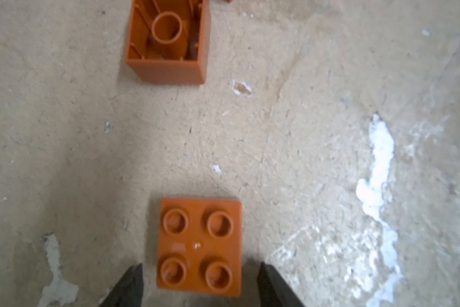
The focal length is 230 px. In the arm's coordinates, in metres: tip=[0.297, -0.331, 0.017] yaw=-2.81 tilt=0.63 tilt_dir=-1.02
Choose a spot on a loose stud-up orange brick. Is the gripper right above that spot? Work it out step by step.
Loose stud-up orange brick: at (200, 246)
Spot straight below the gripper: (203, 279)
Offset right in the picture ≈ 0.001 m
Offset up in the picture ≈ 0.015 m
Picture right, in the arm's axes = (cos(yaw), sin(yaw)) = (cos(-2.81), sin(-2.81)) = (-0.946, -0.326)
Picture up, in the arm's axes = (-sin(yaw), cos(yaw)) = (0.326, -0.946)
Move = offset right × picture right + offset up × picture up = 0.001 × (-0.946, -0.326) + 0.015 × (0.326, -0.946) = (0.004, -0.015) m
New position = tip + move = (0.297, -0.331) + (0.004, -0.015) = (0.301, -0.346) m
Distance to move = √(0.004² + (-0.015)²) = 0.016 m
Lined up (within 0.02 m)? 0.016 < 0.02, so yes
